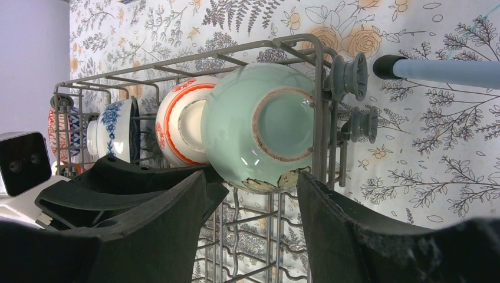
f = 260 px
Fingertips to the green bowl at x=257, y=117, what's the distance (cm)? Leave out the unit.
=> 4.6
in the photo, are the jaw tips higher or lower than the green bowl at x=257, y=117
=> lower
